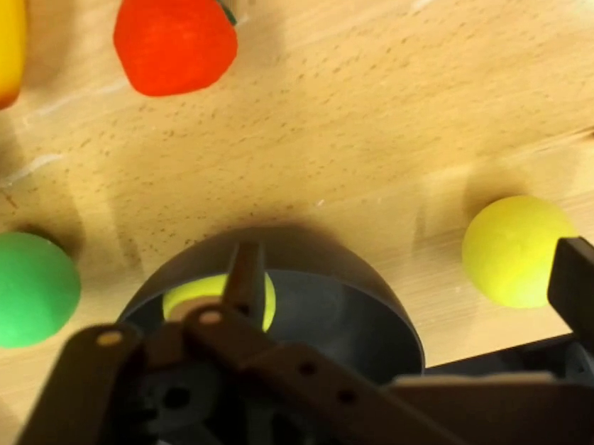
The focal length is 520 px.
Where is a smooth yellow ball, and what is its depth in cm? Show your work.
Pixel: (505, 250)
Edges: (491, 301), (538, 198)
Span in pixels = √((538 - 491)² + (301 - 198)²) = 113 px
Actual span ≈ 6.1 cm
Depth = focal length × actual span / span in pixels = 520 × 6.1 / 113 = 28.1 cm
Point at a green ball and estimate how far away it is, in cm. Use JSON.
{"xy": [13, 289], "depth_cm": 26.3}
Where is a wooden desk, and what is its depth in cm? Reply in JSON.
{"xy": [330, 150], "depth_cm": 27.0}
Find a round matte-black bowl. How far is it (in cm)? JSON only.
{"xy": [337, 322], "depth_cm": 34.1}
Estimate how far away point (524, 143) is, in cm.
27.1
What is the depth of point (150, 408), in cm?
10.2
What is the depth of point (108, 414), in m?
0.084
